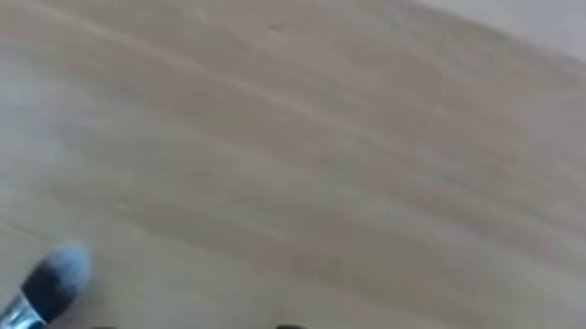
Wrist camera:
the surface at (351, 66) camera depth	0.107 meters
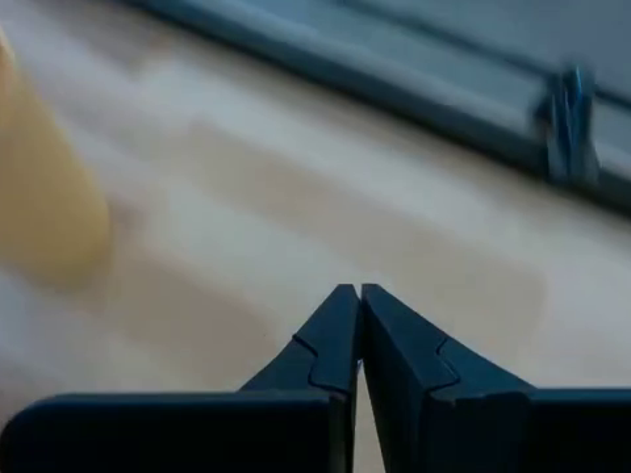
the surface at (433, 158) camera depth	0.252 meters
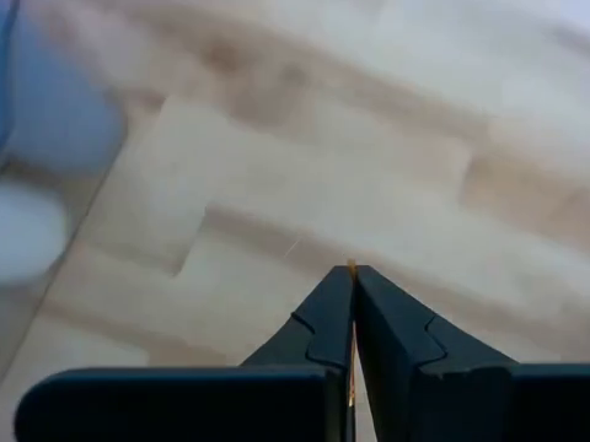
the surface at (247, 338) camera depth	0.214 meters
